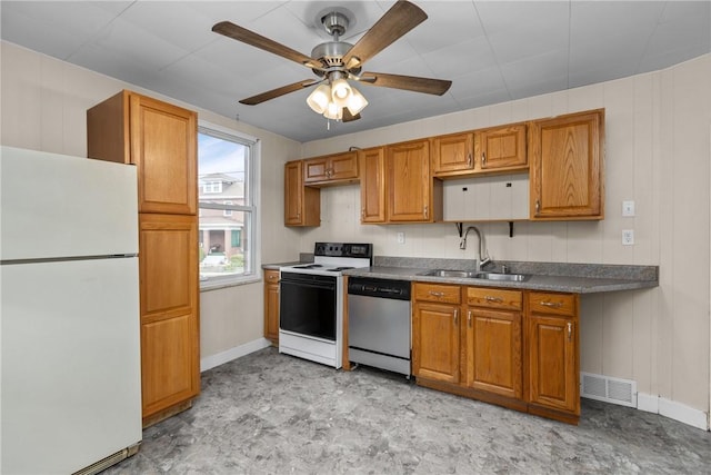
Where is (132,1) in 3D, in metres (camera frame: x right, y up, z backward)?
(-1.16, 1.22, -1.75)

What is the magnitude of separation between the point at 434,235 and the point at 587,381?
1709 mm

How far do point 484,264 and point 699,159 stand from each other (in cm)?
159

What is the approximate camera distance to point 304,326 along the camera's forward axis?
134 inches

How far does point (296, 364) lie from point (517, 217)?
252cm

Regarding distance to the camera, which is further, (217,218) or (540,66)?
(217,218)

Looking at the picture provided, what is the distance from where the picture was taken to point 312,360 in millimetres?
3369

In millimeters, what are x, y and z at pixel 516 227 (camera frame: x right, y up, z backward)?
(1426, 89, -2982)

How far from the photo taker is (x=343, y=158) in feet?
11.9

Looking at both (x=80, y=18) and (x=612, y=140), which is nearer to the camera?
(x=80, y=18)

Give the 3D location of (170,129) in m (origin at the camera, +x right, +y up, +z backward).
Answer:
(-1.29, 0.75, -2.34)

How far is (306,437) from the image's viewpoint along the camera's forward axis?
7.06 feet

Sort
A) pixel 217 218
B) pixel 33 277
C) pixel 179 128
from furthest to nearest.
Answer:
pixel 217 218 → pixel 179 128 → pixel 33 277

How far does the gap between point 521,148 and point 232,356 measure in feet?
10.9

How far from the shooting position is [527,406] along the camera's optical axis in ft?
7.90

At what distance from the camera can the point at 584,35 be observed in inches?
79.8

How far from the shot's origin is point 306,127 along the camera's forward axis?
3.76m

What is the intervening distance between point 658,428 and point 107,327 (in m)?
3.49

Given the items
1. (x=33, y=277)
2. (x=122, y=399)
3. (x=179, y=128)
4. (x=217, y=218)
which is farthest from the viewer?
(x=217, y=218)

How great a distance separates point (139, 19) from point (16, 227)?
1276mm

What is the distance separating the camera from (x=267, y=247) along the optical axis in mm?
3926

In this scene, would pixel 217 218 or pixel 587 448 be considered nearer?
pixel 587 448

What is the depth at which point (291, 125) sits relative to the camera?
3682 millimetres
